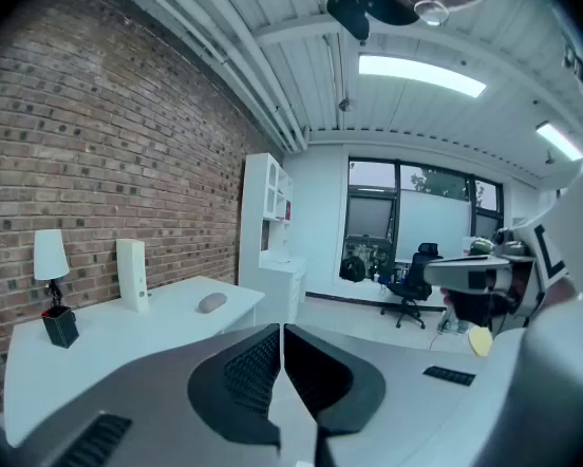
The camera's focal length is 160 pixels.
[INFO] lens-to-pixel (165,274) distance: 0.853m.
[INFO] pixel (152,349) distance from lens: 0.336m.
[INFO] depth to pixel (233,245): 1.612m.
